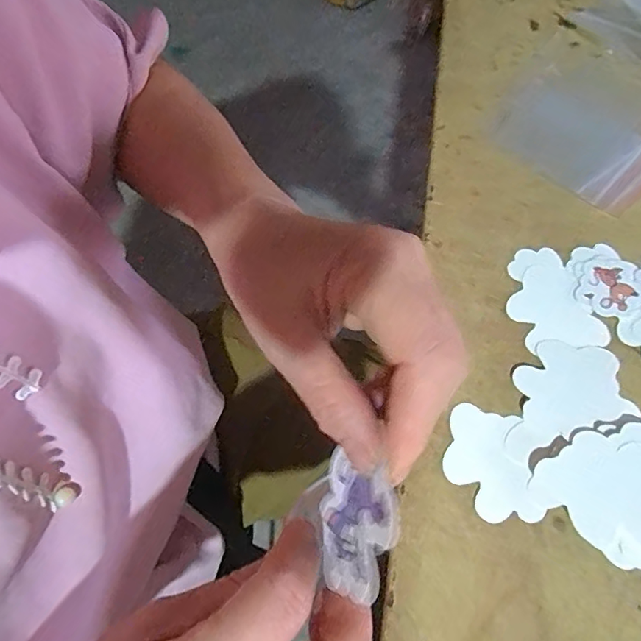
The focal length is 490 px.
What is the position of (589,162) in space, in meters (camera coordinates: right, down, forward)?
(0.186, -0.110, 0.338)

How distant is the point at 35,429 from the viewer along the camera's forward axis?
235mm

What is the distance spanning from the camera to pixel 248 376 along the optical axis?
41.5 cm

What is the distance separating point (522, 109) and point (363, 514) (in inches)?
12.95

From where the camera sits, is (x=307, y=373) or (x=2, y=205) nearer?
(x=307, y=373)

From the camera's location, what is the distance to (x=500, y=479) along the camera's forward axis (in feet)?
0.838

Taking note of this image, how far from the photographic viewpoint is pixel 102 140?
1.009 ft

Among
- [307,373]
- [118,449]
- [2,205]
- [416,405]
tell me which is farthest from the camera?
[118,449]

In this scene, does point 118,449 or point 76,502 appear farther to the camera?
point 118,449

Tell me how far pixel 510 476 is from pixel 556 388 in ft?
0.186

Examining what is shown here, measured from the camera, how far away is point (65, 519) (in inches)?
9.91

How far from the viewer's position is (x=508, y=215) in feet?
1.077

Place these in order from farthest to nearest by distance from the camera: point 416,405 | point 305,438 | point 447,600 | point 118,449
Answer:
point 305,438 > point 118,449 > point 447,600 > point 416,405

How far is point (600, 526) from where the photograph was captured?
0.788ft

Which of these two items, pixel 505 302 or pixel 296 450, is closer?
pixel 505 302

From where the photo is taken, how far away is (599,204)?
0.326 m

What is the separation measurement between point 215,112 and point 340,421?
239 millimetres

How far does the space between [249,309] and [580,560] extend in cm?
20.0

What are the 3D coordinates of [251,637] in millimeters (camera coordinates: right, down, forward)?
(-22, 99, 152)

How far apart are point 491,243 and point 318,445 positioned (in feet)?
0.716

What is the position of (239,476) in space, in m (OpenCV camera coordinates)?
(-0.072, 0.137, 0.429)

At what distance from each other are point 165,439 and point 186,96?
0.228m

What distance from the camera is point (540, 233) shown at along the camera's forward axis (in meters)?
0.318
